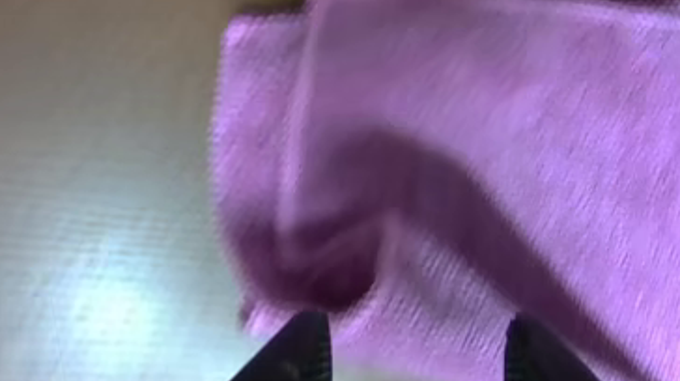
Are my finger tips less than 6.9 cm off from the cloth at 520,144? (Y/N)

N.

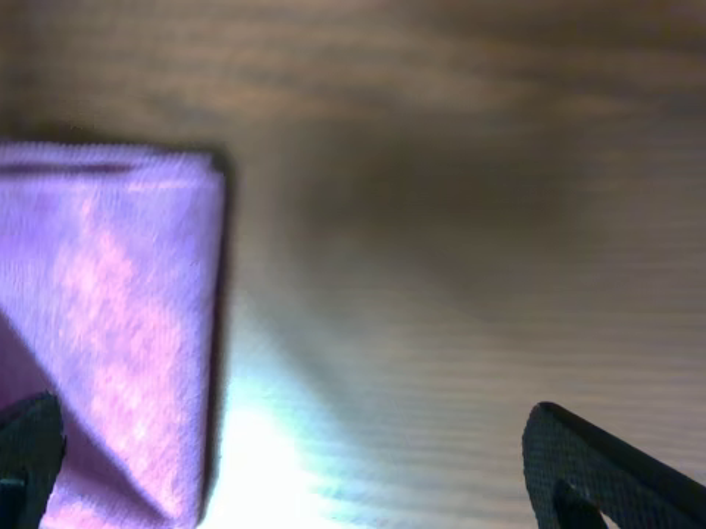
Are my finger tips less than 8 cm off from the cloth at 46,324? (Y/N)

N.

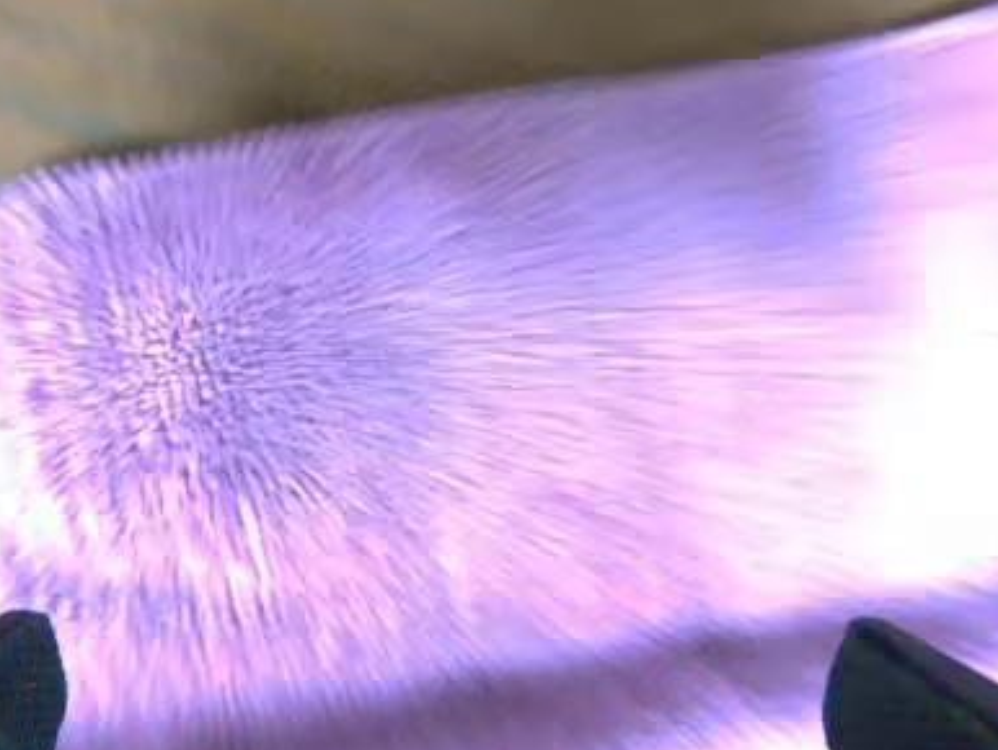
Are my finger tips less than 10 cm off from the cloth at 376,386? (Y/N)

Y.

